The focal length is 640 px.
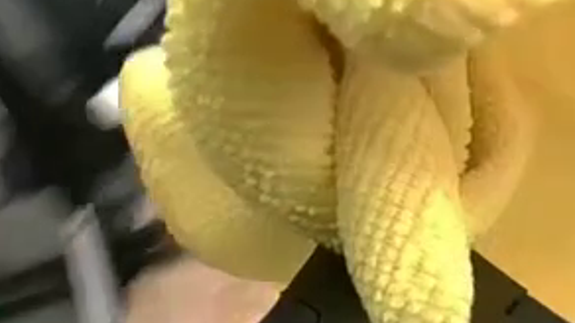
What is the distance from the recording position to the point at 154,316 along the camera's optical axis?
0.722 metres

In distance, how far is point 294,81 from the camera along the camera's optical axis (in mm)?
88

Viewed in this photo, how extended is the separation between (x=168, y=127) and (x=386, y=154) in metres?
0.051

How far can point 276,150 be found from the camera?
0.298 ft

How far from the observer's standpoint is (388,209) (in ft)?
0.253

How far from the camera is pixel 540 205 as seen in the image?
127mm

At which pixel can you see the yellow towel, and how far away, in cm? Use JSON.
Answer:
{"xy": [404, 268], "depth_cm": 7.4}

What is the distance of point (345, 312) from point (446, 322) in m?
0.011

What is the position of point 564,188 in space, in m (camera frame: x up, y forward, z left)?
(-0.006, 0.129, -0.058)

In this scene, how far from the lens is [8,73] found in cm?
63.0

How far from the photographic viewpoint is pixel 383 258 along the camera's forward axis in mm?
75

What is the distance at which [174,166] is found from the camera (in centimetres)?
11.8

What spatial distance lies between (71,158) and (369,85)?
661mm

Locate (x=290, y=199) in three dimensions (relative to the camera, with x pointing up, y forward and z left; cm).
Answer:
(-0.5, 9.2, -0.1)
